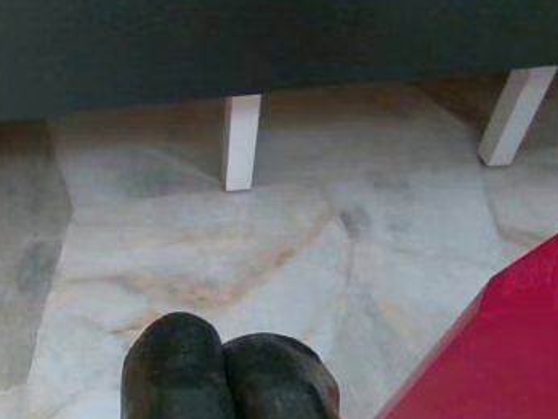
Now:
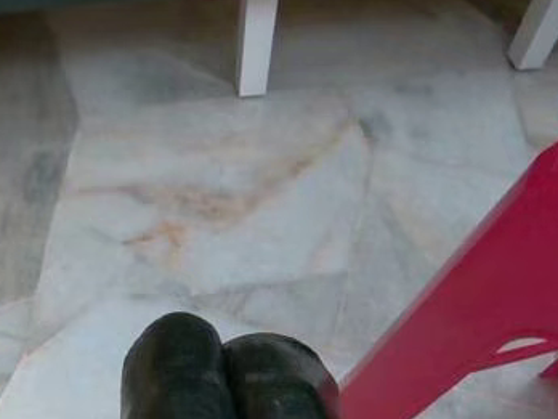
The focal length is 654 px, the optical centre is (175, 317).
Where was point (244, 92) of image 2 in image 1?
[230, 187]
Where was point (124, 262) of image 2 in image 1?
[113, 351]
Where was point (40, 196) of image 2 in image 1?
[34, 286]
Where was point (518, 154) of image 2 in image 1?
[492, 245]
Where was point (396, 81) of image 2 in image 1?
[374, 177]
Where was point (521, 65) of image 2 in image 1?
[491, 162]
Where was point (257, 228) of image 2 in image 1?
[243, 318]
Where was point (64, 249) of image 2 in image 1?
[56, 338]
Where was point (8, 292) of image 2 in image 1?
[0, 381]
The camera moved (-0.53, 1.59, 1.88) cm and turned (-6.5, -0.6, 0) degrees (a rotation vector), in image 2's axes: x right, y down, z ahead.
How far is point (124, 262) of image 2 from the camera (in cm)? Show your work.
Same point in image 1: (113, 351)
Lens distortion: small
Corrected for the turn = (113, 351) rotated by (6.5, 0.6, 0) degrees = (120, 277)
Parallax in y = 277 - 262 = 15 px
Pixels from centre = 277 - 317 = -40 px
Depth = (focal length * move down - pixels from centre * move ahead) / parallax = (654 * 1.59 - (-40) * 1.88) / 15 = (1039.86 - (-75.2)) / 15 = 1115.06 / 15 = 74.3 cm
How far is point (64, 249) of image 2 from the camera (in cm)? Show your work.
Same point in image 1: (56, 338)
Lens distortion: small
Corrected for the turn = (56, 338) rotated by (6.5, 0.6, 0) degrees = (63, 264)
Parallax in y = 264 - 249 = 15 px
Pixels from centre = 264 - 317 = -53 px
Depth = (focal length * move down - pixels from centre * move ahead) / parallax = (654 * 1.59 - (-53) * 1.88) / 15 = (1039.86 - (-99.64)) / 15 = 1139.5 / 15 = 76.0 cm
